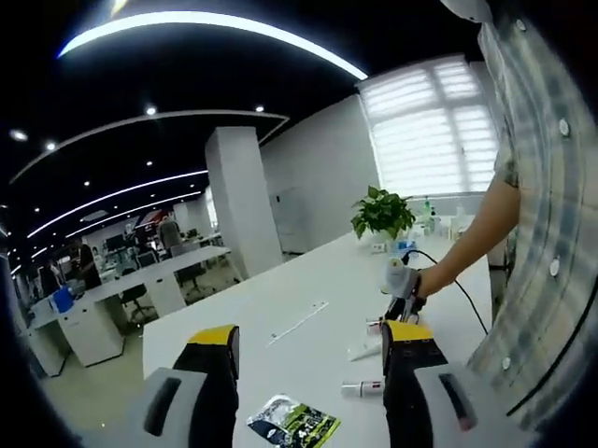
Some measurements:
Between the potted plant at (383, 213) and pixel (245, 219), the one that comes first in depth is the potted plant at (383, 213).
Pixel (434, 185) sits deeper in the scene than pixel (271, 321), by 125 centimeters.
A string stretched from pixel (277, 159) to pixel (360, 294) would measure 340 centimeters.
